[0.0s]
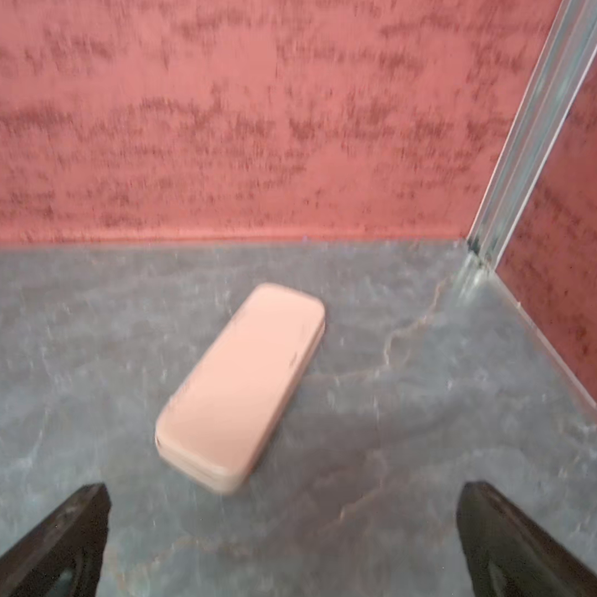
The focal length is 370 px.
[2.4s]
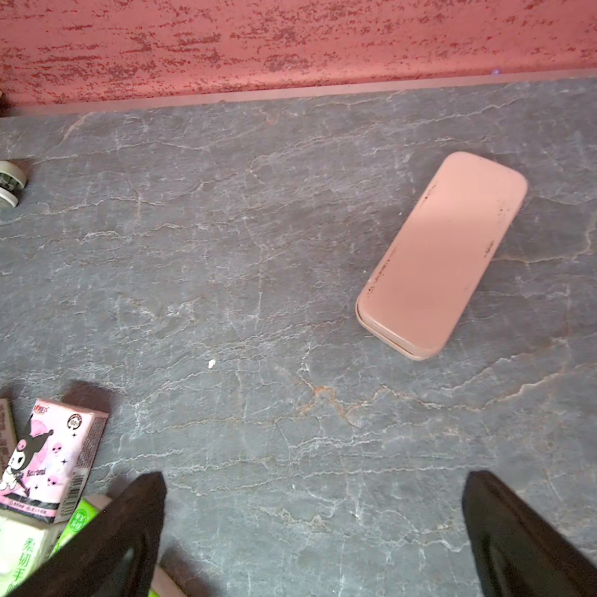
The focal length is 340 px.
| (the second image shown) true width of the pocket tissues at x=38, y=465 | 5.6 cm. |
